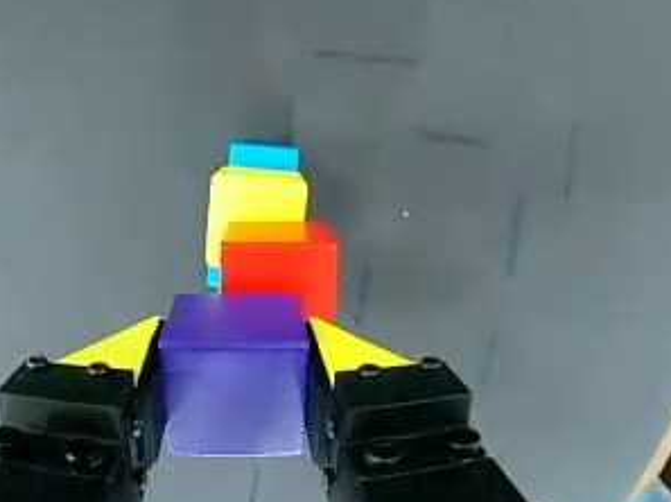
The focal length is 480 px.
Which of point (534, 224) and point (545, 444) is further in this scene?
point (545, 444)

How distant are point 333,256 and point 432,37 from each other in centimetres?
15.4

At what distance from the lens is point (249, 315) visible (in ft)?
0.34

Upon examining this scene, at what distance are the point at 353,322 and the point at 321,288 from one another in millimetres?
136

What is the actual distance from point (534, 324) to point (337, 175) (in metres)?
0.15

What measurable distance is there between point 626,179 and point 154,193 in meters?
0.28

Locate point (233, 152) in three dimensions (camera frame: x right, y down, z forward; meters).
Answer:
(-0.049, -0.047, 0.222)

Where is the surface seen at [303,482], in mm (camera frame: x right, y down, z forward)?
(-14, 153, 288)

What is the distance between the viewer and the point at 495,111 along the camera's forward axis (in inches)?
9.29

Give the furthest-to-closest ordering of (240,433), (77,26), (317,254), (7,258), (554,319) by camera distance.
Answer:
1. (554,319)
2. (7,258)
3. (77,26)
4. (317,254)
5. (240,433)

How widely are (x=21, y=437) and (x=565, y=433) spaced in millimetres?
340

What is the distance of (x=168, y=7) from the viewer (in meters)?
0.21

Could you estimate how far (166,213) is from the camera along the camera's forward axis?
0.766 ft

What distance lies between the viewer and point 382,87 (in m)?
0.23

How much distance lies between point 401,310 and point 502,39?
0.507 ft

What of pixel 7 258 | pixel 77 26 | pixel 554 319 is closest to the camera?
pixel 77 26

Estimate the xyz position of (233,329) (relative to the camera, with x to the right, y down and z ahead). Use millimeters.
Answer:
(-20, 16, 96)

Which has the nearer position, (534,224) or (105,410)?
(105,410)

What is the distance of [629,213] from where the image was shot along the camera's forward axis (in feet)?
0.86

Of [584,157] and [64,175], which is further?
[584,157]

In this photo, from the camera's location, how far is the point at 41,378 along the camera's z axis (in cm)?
7.2

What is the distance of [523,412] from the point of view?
290mm

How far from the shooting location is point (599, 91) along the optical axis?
0.784 feet
